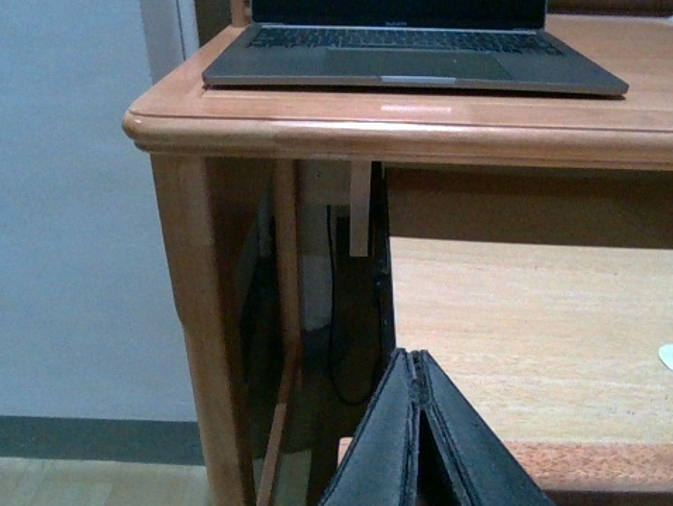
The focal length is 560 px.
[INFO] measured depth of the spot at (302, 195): 91 centimetres.
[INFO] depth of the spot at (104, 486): 92 centimetres.
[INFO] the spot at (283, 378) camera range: 101 centimetres.
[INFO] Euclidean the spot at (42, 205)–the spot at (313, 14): 41 centimetres.
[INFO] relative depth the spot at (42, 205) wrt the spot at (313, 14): 15 centimetres.
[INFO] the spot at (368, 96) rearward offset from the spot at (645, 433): 14 centimetres.
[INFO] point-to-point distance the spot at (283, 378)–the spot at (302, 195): 34 centimetres.
